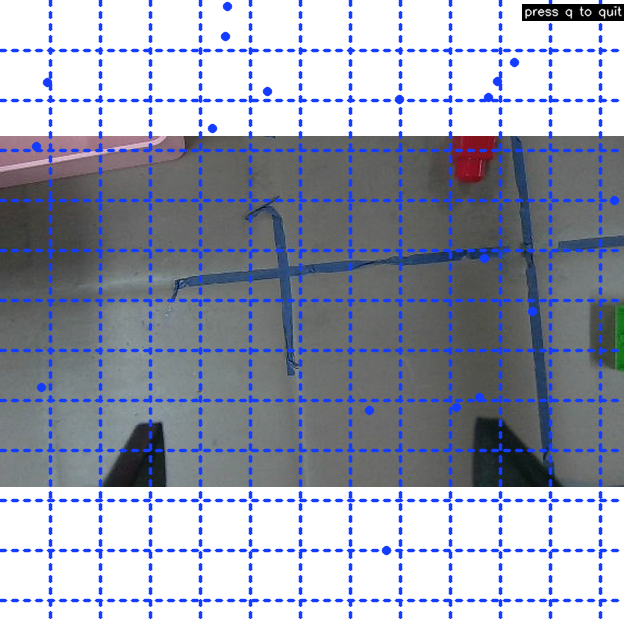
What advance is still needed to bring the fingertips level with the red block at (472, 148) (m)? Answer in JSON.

{"result_m": 0.319}

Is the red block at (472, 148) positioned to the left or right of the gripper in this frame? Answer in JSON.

{"result": "right"}

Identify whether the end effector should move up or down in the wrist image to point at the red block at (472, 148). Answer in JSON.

{"result": "up"}

